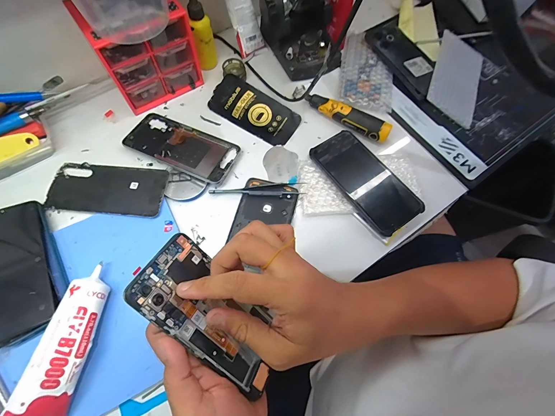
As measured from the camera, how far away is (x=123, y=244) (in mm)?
356

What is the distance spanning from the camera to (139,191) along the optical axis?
0.382 metres

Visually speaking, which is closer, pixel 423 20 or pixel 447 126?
pixel 447 126

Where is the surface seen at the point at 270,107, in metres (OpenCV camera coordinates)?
(-0.011, -0.163, 0.451)

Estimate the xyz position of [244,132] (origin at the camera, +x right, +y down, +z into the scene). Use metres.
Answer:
(-0.052, -0.118, 0.439)

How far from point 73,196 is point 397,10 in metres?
0.696

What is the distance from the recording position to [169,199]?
1.273ft

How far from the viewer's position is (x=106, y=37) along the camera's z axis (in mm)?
338

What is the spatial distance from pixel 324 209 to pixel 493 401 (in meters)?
0.245

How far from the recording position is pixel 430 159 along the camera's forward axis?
0.437m

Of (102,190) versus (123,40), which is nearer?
(123,40)

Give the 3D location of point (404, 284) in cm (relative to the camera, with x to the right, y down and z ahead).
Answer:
(13.6, 8.2, 30.0)

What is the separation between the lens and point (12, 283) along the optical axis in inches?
12.43

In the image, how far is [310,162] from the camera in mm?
417

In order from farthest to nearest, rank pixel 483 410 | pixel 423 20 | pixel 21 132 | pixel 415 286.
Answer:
pixel 423 20, pixel 21 132, pixel 415 286, pixel 483 410

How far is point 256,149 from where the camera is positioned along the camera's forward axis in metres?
0.429

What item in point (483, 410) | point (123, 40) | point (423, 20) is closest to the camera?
point (483, 410)

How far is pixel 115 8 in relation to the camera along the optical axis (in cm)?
35.0

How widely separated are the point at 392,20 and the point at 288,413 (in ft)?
2.320

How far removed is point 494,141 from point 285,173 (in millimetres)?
359

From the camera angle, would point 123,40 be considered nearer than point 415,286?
No

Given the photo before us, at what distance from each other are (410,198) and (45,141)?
51.6cm

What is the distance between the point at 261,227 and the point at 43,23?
455 millimetres
